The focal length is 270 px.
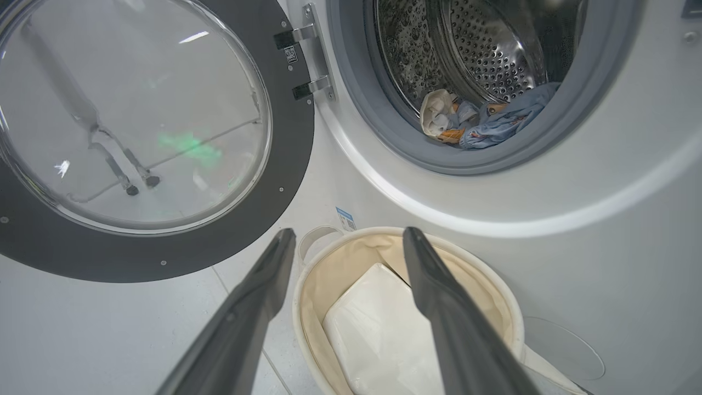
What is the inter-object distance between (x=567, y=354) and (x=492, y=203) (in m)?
0.228

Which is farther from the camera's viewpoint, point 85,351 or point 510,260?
point 85,351

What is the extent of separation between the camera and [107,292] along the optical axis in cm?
79.8

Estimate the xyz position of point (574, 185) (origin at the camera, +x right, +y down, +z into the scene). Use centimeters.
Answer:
(21.7, -1.1, 25.3)

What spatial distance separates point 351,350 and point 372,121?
0.359 metres

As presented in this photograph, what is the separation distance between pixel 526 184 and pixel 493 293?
150 mm

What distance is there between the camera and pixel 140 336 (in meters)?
0.666

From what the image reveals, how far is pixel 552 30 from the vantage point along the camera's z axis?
0.477 m

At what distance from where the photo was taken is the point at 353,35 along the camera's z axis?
1.274 ft

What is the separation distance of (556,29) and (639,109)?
0.400 meters

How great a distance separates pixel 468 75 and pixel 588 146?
0.449 meters

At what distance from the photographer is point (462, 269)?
381 millimetres

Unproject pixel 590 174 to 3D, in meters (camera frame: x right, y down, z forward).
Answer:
(0.220, -0.020, 0.238)

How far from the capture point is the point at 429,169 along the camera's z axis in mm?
394

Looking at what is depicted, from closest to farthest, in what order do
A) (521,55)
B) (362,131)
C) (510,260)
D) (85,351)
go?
(510,260)
(362,131)
(521,55)
(85,351)

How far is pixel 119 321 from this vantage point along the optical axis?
70.7cm

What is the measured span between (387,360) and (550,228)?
295mm

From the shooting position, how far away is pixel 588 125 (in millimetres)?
222

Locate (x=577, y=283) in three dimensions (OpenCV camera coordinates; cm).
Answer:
(24.5, 9.4, 28.1)

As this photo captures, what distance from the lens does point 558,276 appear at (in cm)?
29.5

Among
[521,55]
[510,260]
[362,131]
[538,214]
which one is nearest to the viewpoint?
[538,214]

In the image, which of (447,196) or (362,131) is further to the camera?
(362,131)

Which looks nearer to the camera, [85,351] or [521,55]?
[521,55]
